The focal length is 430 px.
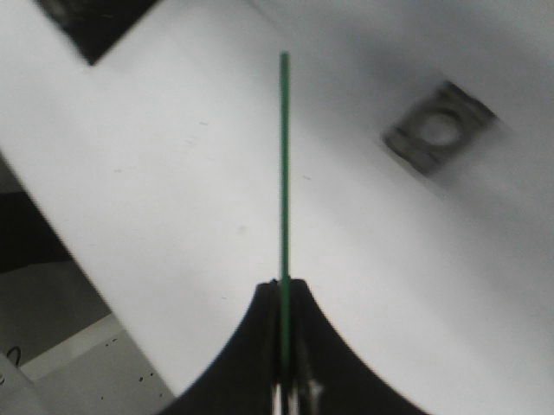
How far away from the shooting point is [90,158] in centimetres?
33.9

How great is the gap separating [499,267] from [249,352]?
0.21m

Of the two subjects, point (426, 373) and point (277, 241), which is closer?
point (426, 373)

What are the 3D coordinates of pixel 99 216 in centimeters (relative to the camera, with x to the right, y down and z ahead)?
(-13.3, 1.4, 32.7)

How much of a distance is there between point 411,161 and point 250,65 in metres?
0.14

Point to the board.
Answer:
(284, 155)

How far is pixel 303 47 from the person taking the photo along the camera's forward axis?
30.6 centimetres

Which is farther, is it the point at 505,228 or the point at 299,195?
the point at 299,195

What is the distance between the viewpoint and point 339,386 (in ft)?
0.22

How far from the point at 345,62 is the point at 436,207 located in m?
0.12

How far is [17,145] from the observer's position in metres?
0.36

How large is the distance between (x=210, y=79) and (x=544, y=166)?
229 millimetres

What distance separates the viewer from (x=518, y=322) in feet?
0.79

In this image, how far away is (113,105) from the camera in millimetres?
342

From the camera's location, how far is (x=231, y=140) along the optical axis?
12.15 inches

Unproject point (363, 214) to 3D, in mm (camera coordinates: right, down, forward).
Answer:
(57, 11, 273)

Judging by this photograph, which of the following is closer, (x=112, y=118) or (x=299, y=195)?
(x=299, y=195)

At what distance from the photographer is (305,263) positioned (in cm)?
27.8
